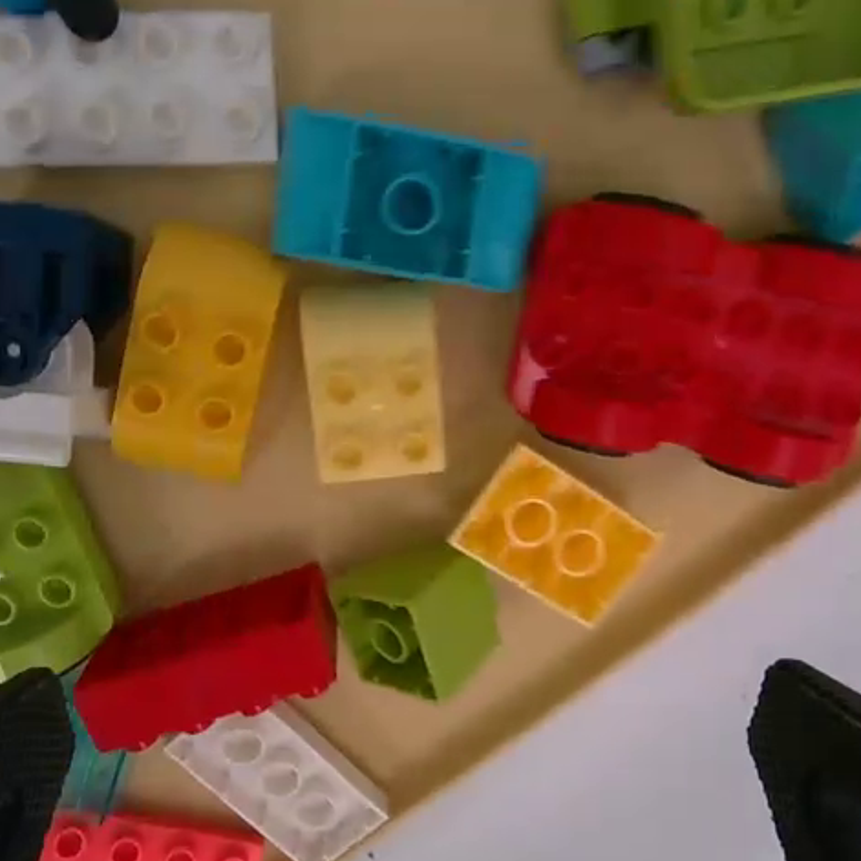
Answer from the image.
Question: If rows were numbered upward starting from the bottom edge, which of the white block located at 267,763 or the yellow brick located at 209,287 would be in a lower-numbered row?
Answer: The white block

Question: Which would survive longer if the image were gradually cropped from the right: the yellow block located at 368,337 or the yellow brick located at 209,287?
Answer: The yellow brick

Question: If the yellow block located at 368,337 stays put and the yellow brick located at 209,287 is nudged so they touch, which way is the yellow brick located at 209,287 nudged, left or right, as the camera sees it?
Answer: Right

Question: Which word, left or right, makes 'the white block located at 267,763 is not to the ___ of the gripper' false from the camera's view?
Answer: Left

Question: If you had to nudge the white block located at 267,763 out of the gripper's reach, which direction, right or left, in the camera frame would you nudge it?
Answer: Left

